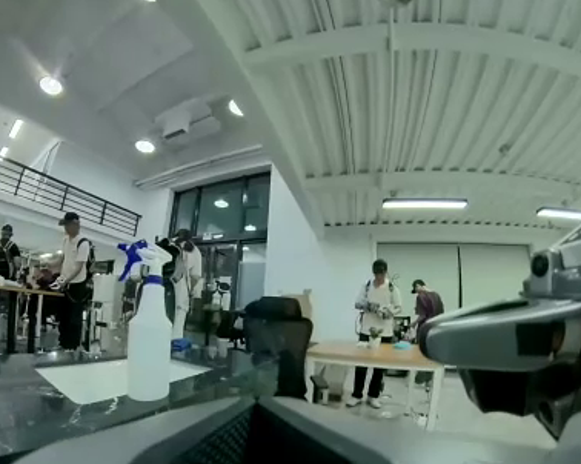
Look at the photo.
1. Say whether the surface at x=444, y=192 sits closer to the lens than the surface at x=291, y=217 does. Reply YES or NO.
YES
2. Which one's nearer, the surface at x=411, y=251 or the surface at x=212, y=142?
The surface at x=411, y=251
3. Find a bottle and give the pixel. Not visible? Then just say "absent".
x=149, y=338
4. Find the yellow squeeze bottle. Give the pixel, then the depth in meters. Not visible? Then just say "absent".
absent
